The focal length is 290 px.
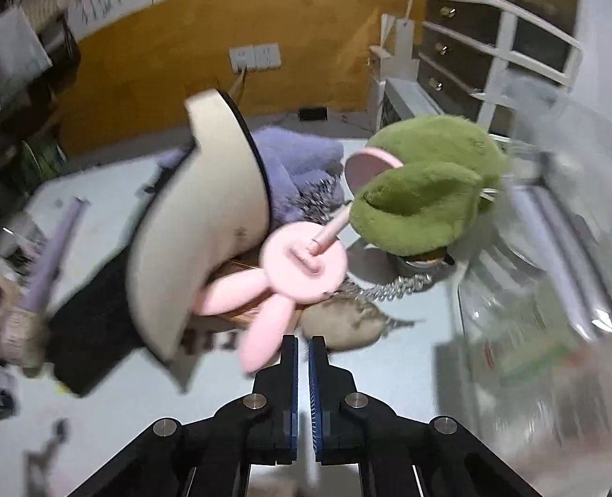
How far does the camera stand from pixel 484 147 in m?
0.212

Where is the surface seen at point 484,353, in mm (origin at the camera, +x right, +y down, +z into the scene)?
(149, 84, 196)

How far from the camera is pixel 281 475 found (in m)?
0.167

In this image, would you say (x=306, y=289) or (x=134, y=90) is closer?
(x=306, y=289)

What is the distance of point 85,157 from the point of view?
953 millimetres

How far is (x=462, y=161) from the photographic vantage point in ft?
0.692

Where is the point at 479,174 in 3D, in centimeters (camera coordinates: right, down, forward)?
(14.6, -6.6, 20.8)

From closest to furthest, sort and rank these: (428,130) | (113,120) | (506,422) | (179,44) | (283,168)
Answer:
(506,422), (428,130), (283,168), (179,44), (113,120)

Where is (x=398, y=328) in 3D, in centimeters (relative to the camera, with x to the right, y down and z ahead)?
(8.2, 7.0, 24.0)

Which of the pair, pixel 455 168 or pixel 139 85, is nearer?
pixel 455 168

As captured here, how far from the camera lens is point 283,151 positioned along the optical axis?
292 mm

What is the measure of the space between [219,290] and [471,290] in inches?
8.87

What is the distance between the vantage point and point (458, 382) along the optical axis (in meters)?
0.202

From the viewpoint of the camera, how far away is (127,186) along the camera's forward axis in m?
0.421

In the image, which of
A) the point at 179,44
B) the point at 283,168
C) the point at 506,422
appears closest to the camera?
the point at 506,422

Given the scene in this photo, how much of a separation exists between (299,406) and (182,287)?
127mm

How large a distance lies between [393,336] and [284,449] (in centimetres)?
19.8

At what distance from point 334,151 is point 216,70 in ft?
2.494

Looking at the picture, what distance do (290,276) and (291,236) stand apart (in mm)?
35

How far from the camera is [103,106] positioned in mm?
848

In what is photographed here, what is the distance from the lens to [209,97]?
0.218 meters

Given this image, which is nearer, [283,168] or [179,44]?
[283,168]

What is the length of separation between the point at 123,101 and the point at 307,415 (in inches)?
46.90
